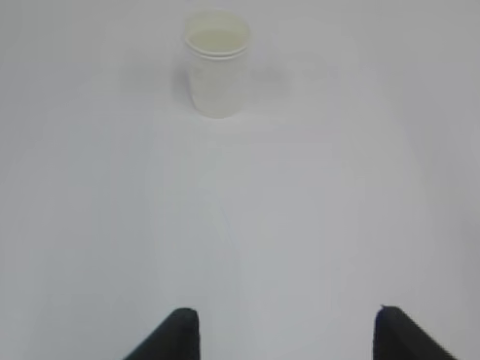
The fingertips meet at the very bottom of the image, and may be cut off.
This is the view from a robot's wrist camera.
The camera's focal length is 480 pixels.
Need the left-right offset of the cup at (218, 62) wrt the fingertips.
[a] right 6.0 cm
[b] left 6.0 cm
[b] left 6.0 cm

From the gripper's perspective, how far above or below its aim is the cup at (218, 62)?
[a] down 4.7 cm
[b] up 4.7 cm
[b] up 4.7 cm

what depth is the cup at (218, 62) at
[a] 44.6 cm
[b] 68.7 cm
[a] 44.6 cm

